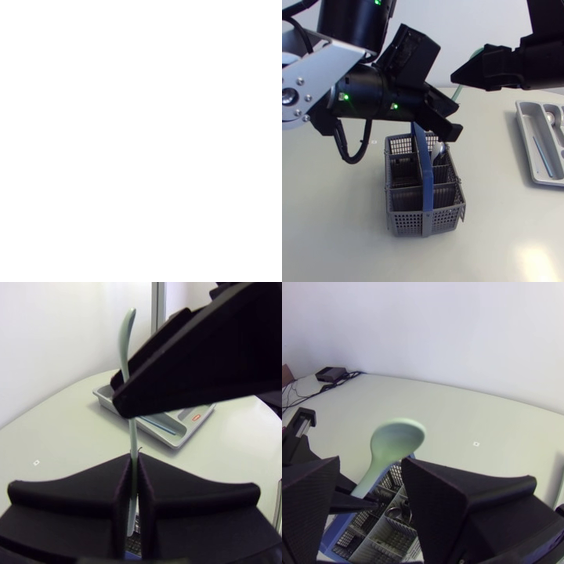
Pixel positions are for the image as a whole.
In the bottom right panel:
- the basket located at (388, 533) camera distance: 0.31 m
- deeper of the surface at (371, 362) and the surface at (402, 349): the surface at (371, 362)
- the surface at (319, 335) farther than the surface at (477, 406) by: 0.35 m
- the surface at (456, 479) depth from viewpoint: 0.07 m
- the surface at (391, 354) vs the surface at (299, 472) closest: the surface at (299, 472)
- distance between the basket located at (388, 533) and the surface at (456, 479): 0.33 m
